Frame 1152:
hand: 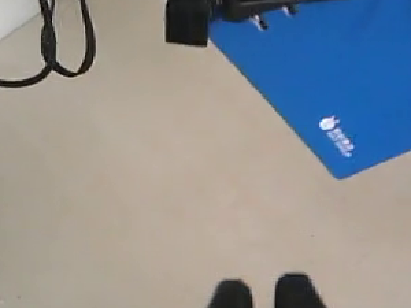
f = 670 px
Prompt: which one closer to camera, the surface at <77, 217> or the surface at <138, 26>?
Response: surface at <77, 217>

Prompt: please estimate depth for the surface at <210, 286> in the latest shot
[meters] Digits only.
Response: 0.577

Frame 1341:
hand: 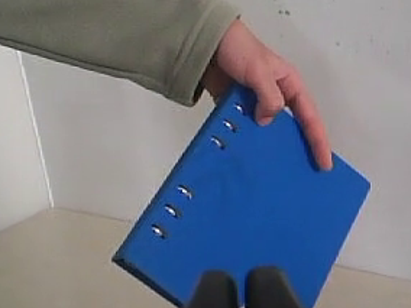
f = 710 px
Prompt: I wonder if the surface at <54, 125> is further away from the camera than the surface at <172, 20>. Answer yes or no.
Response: yes

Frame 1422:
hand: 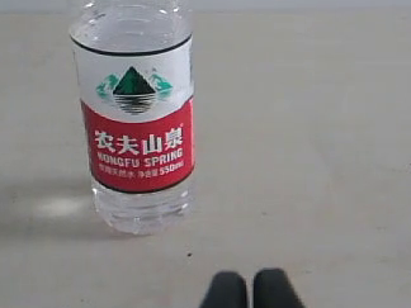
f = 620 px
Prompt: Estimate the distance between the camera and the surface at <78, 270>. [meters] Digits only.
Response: 0.363

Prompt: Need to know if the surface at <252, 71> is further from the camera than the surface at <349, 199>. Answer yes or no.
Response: yes

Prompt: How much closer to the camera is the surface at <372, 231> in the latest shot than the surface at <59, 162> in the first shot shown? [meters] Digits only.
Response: 0.349

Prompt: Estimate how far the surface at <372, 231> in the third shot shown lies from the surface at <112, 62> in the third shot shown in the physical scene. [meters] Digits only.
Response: 0.196

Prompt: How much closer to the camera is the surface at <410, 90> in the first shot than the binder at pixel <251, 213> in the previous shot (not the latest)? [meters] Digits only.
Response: 0.137

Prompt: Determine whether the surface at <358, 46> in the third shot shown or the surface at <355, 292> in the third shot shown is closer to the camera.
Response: surface at <355, 292> in the third shot shown

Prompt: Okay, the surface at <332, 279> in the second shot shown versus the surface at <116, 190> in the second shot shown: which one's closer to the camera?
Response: surface at <332, 279> in the second shot shown

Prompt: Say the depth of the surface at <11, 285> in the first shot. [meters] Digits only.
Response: 0.648

